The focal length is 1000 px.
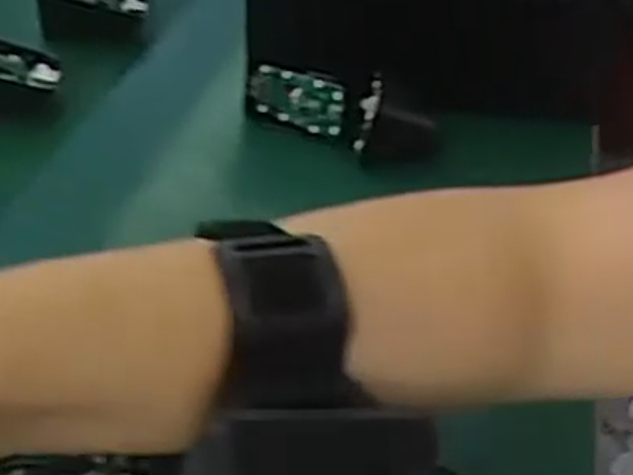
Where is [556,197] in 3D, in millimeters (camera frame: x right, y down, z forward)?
(82, -14, 331)

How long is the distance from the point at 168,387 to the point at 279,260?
47 millimetres

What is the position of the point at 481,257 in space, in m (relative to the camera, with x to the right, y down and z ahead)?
(0.053, 0.006, 0.314)

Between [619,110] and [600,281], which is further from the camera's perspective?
[619,110]

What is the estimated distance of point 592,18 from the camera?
0.994 meters

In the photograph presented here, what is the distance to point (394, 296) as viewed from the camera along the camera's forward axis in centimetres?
30.9

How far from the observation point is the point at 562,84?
107.2 cm

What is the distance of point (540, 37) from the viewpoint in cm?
99.4

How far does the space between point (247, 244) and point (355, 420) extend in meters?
0.060

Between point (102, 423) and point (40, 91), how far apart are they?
354 mm

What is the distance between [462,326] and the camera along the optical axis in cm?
31.3

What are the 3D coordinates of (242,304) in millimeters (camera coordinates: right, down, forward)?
(-19, 19, 289)

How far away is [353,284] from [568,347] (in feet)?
0.237

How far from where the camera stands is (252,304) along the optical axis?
290 millimetres

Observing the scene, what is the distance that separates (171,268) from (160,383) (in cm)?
3.2

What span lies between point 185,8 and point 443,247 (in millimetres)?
487

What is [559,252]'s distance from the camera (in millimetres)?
309

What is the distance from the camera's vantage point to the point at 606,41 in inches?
40.66

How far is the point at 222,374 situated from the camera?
286mm
